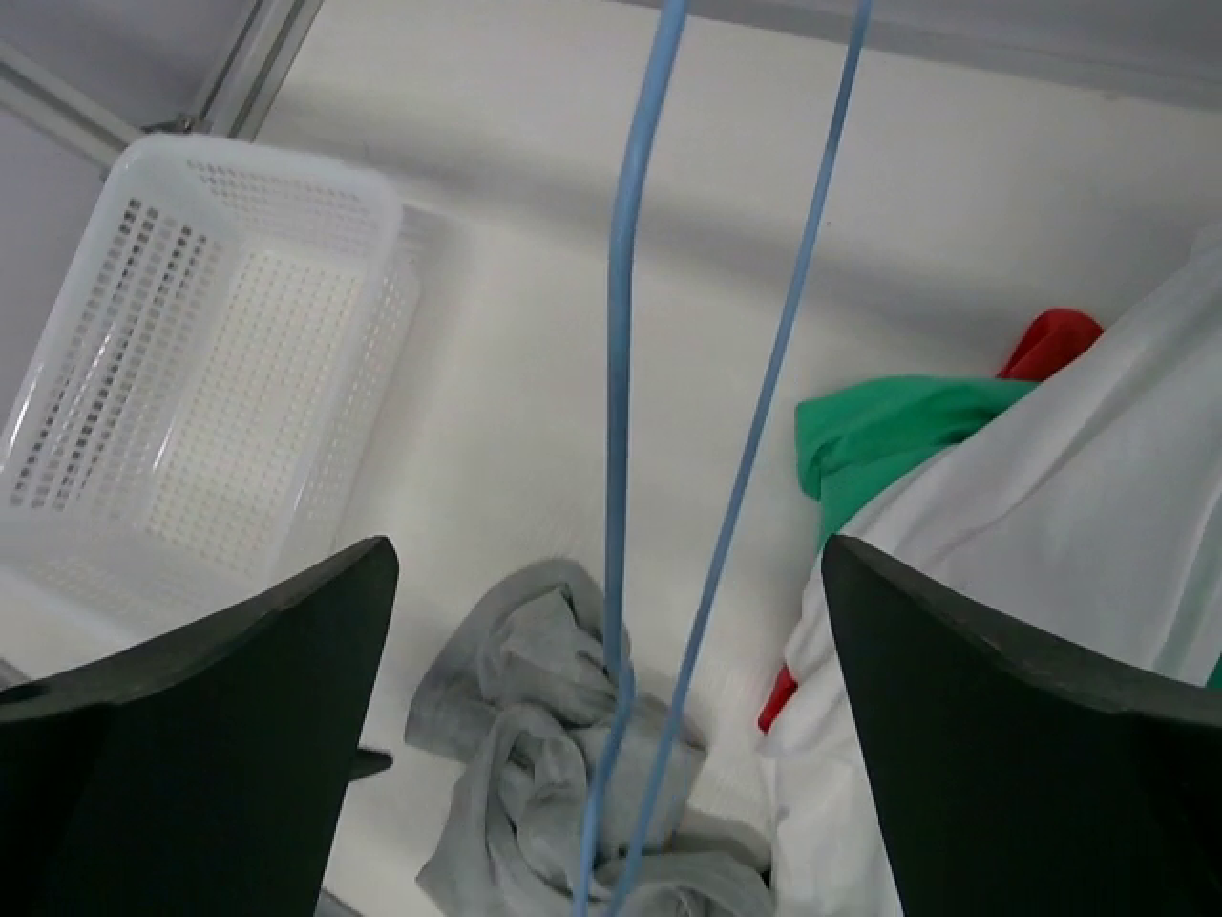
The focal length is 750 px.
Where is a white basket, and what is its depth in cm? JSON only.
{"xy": [193, 419], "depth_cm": 62.4}
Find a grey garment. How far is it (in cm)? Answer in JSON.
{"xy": [516, 702], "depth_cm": 48.3}
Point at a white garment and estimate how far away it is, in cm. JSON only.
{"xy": [1072, 516], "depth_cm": 28.3}
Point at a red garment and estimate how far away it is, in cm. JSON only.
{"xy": [1058, 335], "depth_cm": 44.5}
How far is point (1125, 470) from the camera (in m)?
0.266
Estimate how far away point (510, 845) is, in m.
0.438
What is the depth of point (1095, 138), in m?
0.478
